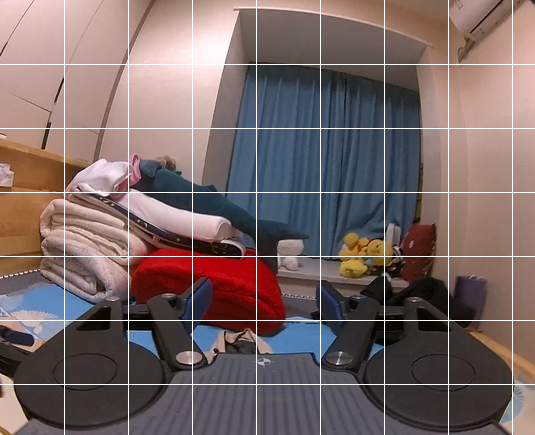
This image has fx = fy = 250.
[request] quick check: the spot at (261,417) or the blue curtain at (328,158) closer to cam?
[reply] The spot at (261,417)
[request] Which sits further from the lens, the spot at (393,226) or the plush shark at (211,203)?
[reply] The spot at (393,226)
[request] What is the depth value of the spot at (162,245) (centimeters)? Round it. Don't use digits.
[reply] Ninety-seven centimetres
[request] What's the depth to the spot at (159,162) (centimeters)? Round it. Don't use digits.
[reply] One hundred twenty-three centimetres
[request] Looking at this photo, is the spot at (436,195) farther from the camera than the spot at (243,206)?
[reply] No
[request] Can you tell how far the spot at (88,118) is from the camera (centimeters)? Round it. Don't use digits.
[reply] One hundred twenty-seven centimetres
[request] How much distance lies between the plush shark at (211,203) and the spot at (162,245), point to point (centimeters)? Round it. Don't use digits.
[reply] Twenty-nine centimetres
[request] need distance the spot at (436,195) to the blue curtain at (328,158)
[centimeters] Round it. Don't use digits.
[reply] Ninety-seven centimetres
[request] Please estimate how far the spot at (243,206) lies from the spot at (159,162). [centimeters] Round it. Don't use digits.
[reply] Ninety-five centimetres
